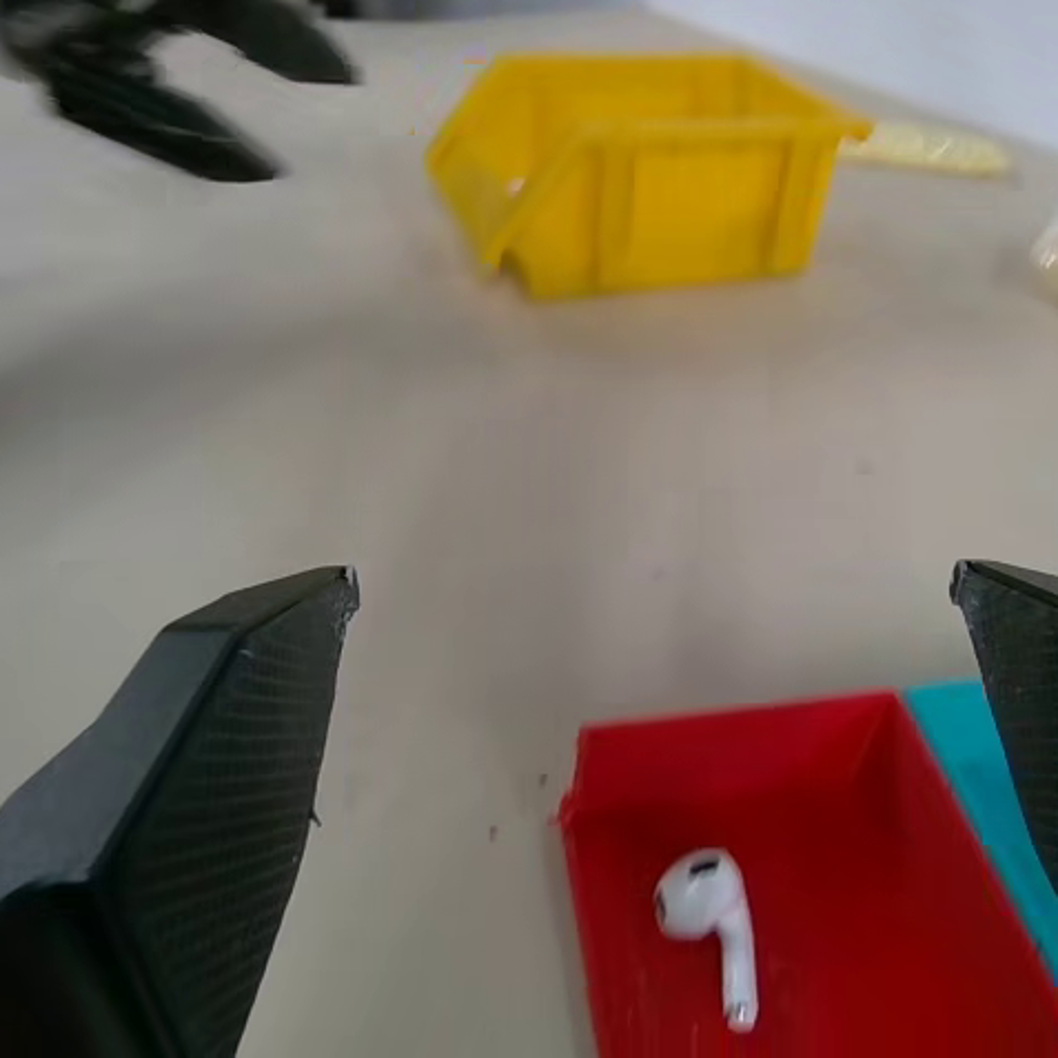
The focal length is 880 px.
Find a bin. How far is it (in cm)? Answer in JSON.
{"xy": [591, 171], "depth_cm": 35.5}
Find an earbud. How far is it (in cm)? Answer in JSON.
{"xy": [704, 890], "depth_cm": 18.4}
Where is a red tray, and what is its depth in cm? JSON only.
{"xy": [832, 870], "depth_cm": 19.7}
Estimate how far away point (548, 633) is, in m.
0.256
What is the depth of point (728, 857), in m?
0.192
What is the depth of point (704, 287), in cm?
44.6
